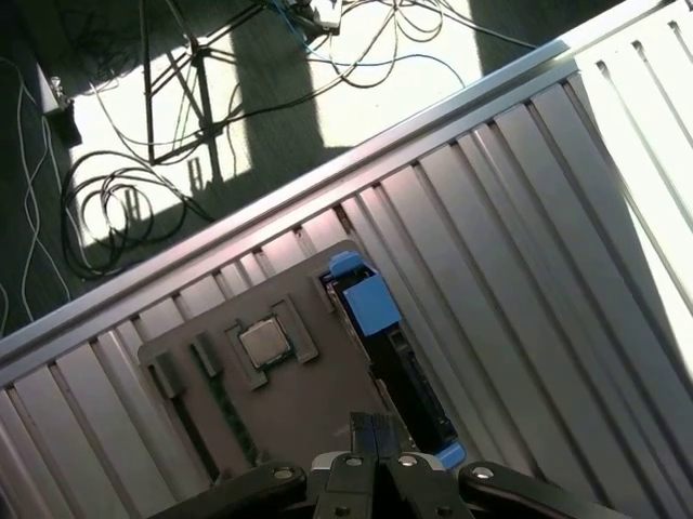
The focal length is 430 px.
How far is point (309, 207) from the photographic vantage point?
376 mm

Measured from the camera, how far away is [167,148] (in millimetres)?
1215

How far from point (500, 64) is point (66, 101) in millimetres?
1252

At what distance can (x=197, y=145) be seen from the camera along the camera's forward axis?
122.0 centimetres

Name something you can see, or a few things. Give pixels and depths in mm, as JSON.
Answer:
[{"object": "disk", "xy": [401, 362], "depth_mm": 220}]

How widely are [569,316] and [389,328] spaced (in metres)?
0.24

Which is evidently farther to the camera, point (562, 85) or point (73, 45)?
point (73, 45)

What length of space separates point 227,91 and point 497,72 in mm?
1020

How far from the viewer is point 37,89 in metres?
1.20

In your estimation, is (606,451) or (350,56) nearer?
(606,451)

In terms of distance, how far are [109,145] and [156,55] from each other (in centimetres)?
28.9

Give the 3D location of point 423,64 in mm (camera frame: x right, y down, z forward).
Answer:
(227, -591, 1249)

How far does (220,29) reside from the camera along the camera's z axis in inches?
47.61

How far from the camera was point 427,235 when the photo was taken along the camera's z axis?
0.38 meters

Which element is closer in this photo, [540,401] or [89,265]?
[540,401]

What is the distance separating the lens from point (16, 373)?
0.36 m

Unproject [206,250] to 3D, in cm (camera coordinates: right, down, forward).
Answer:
(-12.2, -1.3, 37.3)

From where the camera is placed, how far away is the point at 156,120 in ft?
3.99
